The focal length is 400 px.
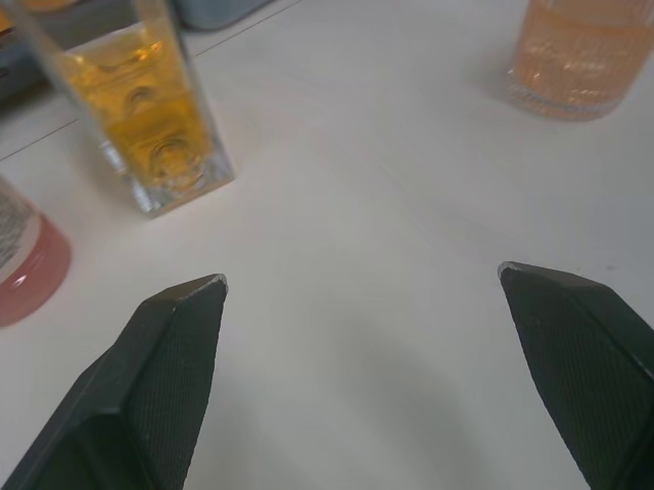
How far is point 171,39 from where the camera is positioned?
0.176m

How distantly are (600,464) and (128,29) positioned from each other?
0.206m

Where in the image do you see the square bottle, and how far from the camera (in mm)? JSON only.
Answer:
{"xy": [152, 111], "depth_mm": 184}

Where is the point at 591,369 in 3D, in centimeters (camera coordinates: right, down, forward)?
(4.5, 2.1, 6.8)

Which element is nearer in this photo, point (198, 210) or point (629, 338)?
point (629, 338)

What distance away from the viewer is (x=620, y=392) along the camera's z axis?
6.1 cm

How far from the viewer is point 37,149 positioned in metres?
0.265

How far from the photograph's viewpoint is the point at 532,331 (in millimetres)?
86

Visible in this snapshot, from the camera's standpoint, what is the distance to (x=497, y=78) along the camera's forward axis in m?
0.264

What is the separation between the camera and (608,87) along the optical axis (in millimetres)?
217

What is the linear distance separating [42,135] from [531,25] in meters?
0.313

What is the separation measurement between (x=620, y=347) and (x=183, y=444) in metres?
0.074

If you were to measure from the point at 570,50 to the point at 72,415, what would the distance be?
25.4 centimetres

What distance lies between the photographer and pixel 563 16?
0.198 m

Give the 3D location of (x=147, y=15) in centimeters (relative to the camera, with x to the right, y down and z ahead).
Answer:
(-7.6, -9.8, 16.8)

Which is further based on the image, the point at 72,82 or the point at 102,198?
the point at 102,198

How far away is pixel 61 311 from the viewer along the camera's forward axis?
19.7cm

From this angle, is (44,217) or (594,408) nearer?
(594,408)

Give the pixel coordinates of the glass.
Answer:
(582, 56)
